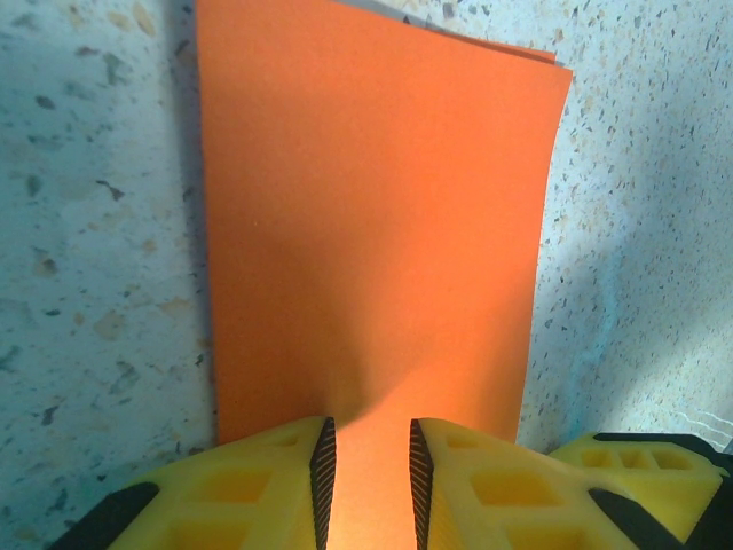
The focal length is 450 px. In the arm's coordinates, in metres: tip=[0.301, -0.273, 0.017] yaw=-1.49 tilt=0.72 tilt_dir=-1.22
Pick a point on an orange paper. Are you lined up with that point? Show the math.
Orange paper: at (378, 148)
Spot straight below the gripper: (352, 423)
Gap right in the image: about 0.006 m
Gap up in the image: about 0.058 m
Image right, in the arm's axes = (cos(yaw), sin(yaw)) = (cos(-1.49), sin(-1.49)) = (0.081, -0.997)
Image up, in the arm's axes = (-sin(yaw), cos(yaw)) = (0.997, 0.081)
Move = gap right * image right + gap up * image up = 0.006 * (0.081, -0.997) + 0.058 * (0.997, 0.081) = (0.058, -0.001) m
New position = tip + move = (0.301, -0.273) + (0.058, -0.001) = (0.359, -0.274) m
Distance to move = sqrt(0.058^2 + (-0.001)^2) = 0.058 m
Lined up (within 0.02 m)? 0.058 >= 0.02, so no
